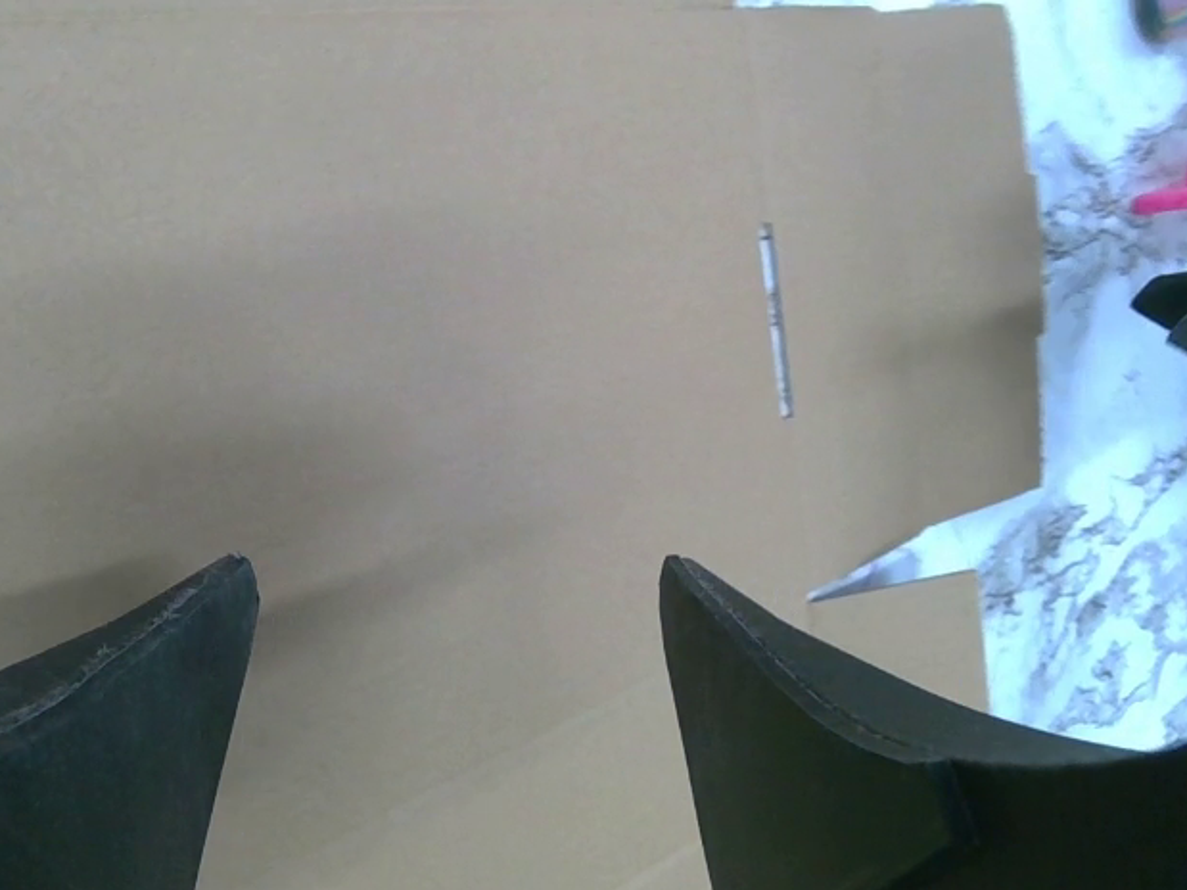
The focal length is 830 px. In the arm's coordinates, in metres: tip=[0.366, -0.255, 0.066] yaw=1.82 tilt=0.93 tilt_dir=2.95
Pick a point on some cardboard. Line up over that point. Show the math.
Cardboard: pixel (167, 288)
Spot straight below the gripper: (352, 539)
Offset right in the picture ≈ -0.040 m
Offset up in the picture ≈ 0.054 m
Picture right, in the arm's axes = (cos(yaw), sin(yaw)) = (cos(1.82), sin(1.82)) = (-0.247, 0.969)
Picture up, in the arm's axes = (-sin(yaw), cos(yaw)) = (-0.969, -0.247)
Move = offset right × picture right + offset up × picture up = -0.040 × (-0.247, 0.969) + 0.054 × (-0.969, -0.247) = (-0.042, -0.052) m
Target = tip + move = (0.366, -0.255) + (-0.042, -0.052) = (0.324, -0.307) m
Distance to move = √((-0.042)² + (-0.052)²) = 0.067 m
Lined up before moving (within 0.02 m)? 0.067 ≥ 0.02, so no
